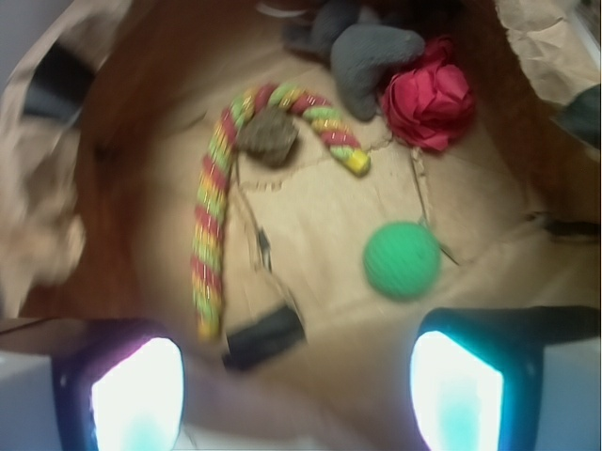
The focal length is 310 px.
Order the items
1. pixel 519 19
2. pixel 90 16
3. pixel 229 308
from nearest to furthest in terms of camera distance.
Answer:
pixel 519 19, pixel 90 16, pixel 229 308

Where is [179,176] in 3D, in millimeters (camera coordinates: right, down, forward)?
(-72, -36, 207)

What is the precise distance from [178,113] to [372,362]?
20.3 cm

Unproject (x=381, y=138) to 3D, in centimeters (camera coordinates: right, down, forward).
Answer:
(6.0, -5.8, 19.4)

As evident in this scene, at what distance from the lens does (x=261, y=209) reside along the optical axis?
20.0cm

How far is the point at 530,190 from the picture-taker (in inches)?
6.47

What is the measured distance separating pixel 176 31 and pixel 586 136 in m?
0.205

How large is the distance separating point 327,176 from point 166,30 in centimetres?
12.9

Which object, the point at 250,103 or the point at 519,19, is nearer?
the point at 519,19

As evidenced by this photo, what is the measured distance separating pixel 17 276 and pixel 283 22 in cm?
20.0

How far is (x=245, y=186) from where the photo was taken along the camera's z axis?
202mm

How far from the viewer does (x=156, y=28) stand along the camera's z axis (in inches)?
6.60

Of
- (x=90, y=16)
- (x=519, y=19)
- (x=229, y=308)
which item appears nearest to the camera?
(x=519, y=19)

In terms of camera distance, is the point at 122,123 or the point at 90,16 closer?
the point at 90,16

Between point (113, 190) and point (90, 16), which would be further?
point (113, 190)

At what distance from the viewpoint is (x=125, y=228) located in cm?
20.4

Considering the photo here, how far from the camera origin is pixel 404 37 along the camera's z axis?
0.149 m

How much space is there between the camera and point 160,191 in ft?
0.680

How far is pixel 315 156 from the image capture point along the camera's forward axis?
0.199 m

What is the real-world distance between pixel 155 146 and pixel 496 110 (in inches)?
8.51

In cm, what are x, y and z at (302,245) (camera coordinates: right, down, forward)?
(1.0, 1.0, 19.4)

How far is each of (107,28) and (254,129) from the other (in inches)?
3.50

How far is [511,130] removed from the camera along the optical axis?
0.169 m
